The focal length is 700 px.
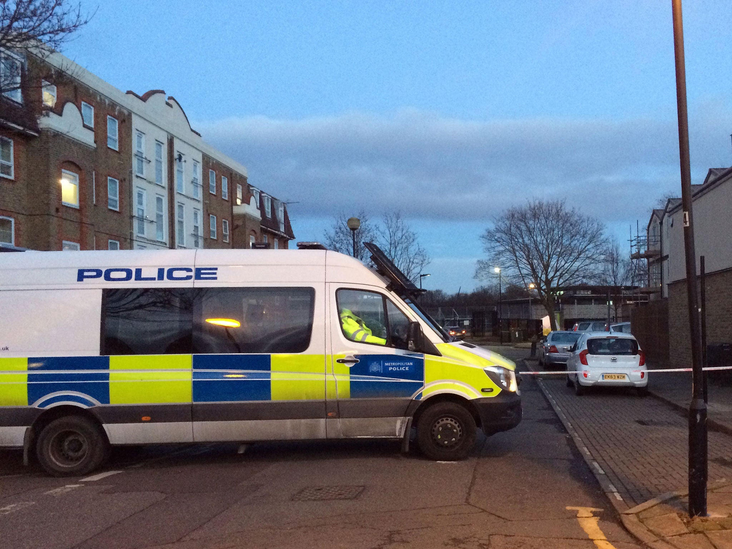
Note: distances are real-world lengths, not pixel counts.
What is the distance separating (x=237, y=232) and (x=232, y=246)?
3.54 feet

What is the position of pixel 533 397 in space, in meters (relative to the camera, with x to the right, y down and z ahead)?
(3.98, 2.92, 16.67)

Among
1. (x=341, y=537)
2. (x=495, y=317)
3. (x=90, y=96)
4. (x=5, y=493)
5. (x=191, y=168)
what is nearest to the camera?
(x=341, y=537)

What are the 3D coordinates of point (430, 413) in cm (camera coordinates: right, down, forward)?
(80, 171, 864)

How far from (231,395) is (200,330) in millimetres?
874

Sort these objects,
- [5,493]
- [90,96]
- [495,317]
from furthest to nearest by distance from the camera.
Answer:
[495,317] → [90,96] → [5,493]

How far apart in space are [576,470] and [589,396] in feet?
28.9

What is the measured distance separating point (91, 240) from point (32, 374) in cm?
2079

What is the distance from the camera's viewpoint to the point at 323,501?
682cm

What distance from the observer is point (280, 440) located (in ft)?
27.9

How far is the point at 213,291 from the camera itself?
866 cm

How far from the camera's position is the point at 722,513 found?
5980mm

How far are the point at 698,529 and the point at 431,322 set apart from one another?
437 centimetres

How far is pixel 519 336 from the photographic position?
171 feet

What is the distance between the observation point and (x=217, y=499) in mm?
7031

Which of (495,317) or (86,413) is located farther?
(495,317)

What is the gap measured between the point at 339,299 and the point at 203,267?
1723 millimetres

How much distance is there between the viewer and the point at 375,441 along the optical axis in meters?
10.1

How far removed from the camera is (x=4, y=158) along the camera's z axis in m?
24.3

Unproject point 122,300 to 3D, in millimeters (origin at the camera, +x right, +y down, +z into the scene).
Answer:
(-2978, 321, 8602)

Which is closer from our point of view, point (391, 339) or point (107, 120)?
point (391, 339)

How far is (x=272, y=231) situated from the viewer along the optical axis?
50812 mm

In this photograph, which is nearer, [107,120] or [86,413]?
[86,413]
